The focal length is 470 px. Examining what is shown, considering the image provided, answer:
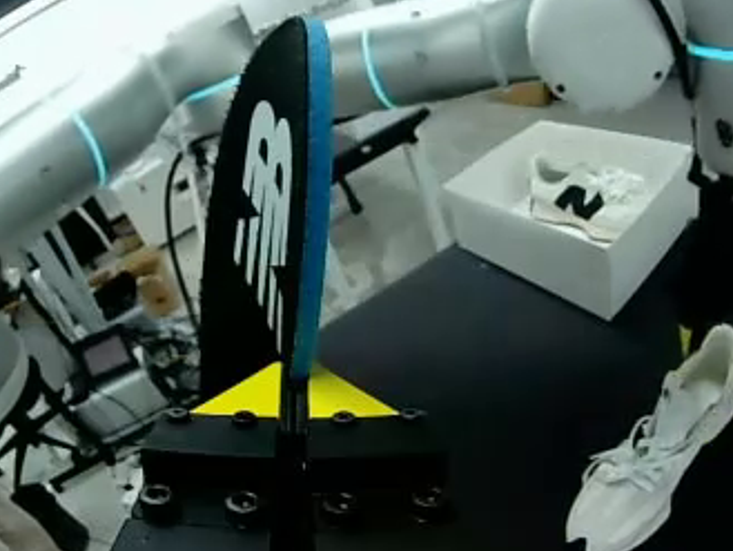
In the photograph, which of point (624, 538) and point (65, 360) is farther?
point (65, 360)

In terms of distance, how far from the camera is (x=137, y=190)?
11.103 feet

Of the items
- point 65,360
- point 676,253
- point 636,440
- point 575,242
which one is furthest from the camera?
point 65,360

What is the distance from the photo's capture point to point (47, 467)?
1798mm

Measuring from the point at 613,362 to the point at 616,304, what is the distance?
0.094 metres

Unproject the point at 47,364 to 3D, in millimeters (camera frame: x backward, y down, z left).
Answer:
(-1993, 526, 1589)

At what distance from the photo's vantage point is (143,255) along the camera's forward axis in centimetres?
300.4

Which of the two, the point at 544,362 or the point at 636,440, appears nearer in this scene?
the point at 636,440

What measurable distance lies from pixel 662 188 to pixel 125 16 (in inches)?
189.27

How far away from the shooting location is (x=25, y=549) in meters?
0.860

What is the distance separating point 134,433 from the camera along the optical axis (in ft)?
5.959

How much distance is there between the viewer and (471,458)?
0.569 meters

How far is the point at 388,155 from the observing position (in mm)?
3617

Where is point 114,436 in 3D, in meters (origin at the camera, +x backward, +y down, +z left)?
(-1.794, 0.755, 1.068)

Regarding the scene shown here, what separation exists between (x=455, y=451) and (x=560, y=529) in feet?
0.606

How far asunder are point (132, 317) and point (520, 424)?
212.0 centimetres

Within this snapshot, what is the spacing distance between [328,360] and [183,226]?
10.873 feet

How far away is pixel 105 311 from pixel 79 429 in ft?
2.405

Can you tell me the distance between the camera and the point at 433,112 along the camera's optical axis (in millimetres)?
4115

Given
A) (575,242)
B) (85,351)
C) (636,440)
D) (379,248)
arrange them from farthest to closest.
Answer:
1. (379,248)
2. (85,351)
3. (575,242)
4. (636,440)

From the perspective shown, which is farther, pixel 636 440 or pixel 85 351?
pixel 85 351

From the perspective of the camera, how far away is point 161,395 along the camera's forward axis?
182.4 centimetres

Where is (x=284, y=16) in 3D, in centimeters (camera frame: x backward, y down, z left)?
(-434.8, -268.9, 81.4)
